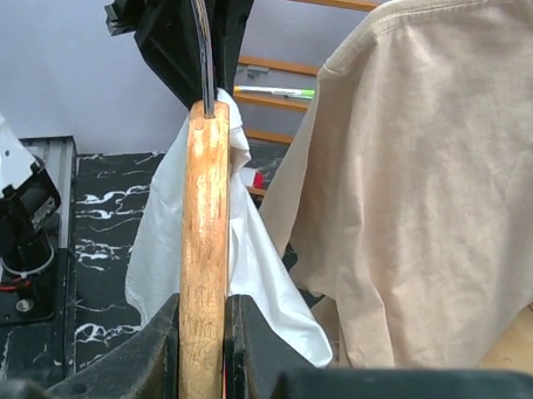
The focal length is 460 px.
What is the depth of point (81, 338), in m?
0.550
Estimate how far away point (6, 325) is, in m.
0.555
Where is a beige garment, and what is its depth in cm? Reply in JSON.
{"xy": [438, 192], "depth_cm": 38.1}
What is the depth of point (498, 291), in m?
0.447
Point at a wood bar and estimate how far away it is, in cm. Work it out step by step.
Position in the image: (204, 274)
Edges: (179, 313), (224, 314)
Span in the image = √((224 − 179)² + (314 − 313)²) = 45 px
Physical span ≈ 1.1 cm
Distance from the camera = focal length × physical span ÷ span in the image = 460 × 1.1 ÷ 45 = 11.2 cm
